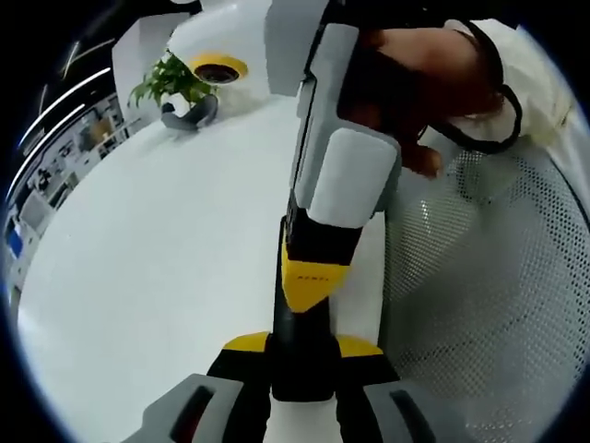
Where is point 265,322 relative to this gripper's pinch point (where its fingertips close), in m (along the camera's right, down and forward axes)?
(-0.026, 0.012, 0.006)

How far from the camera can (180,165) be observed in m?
0.29

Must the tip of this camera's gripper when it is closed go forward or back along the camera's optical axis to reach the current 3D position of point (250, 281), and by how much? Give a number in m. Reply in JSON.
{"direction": "forward", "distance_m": 0.028}

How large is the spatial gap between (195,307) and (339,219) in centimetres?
14.0

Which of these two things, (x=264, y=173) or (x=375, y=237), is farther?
(x=264, y=173)

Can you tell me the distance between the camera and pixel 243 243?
17.7 centimetres

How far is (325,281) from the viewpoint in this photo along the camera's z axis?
85 mm

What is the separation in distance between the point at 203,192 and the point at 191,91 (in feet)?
1.41

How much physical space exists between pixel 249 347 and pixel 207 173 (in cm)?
26.2

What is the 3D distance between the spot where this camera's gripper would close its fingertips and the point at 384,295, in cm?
7.8

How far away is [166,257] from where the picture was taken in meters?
0.17

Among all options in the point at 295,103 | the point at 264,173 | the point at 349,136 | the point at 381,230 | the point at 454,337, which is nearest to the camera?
the point at 349,136

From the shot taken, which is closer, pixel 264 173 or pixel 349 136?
pixel 349 136

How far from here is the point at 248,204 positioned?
212mm

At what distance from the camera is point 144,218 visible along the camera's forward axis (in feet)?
0.67

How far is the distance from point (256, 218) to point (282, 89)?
0.437 ft

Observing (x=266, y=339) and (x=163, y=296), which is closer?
(x=266, y=339)

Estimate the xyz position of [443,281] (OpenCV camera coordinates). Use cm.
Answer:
(10.1, 3.3, 11.3)

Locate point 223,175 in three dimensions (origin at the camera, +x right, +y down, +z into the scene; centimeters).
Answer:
(-11.6, -8.6, 25.2)

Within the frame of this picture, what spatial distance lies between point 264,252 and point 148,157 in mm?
449

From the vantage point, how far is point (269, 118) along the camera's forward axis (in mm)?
425

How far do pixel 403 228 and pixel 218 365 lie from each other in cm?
18.7

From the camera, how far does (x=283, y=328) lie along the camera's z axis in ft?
0.35

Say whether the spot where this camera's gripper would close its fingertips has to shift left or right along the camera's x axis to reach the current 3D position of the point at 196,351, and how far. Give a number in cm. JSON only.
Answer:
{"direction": "left", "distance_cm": 7.9}

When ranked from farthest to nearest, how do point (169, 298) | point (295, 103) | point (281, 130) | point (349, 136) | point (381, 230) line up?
point (295, 103) → point (281, 130) → point (381, 230) → point (169, 298) → point (349, 136)

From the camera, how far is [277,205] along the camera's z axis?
8.25 inches

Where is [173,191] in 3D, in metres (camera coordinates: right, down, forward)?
(-0.194, -0.066, 0.236)
